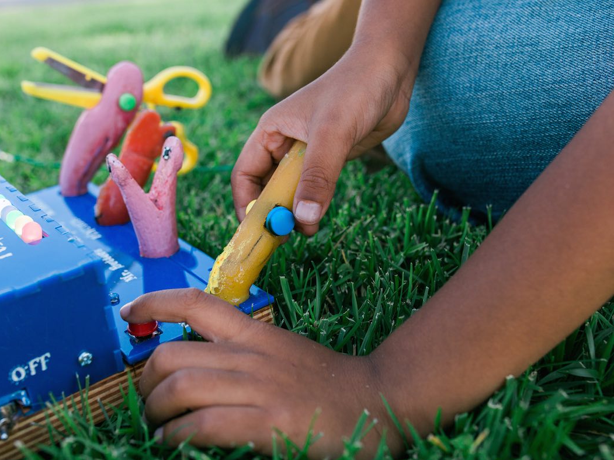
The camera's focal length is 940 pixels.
From where the picture was taken, the yellow scissors located at column 99, row 82 is about 25 in away.
From where the picture was taken, the yellow clay stick located at column 256, row 234 is about 19 in away.
From where the picture was taken, the spot at column 509, row 355 is about 16 in away.
From where the picture was taken, the spot at column 266, row 373 is about 16 in away.
From where the picture was taken, the spot at column 437, row 138 is about 24 in away.
From where the picture was taken, the spot at column 146, row 328 is about 18 in away.
Measured point to point, the spot at column 437, row 138 and the yellow clay stick located at column 256, row 234 are 7 in apart.
Between the yellow scissors located at column 99, row 82 and the spot at column 266, row 373, the distance is 12 in.
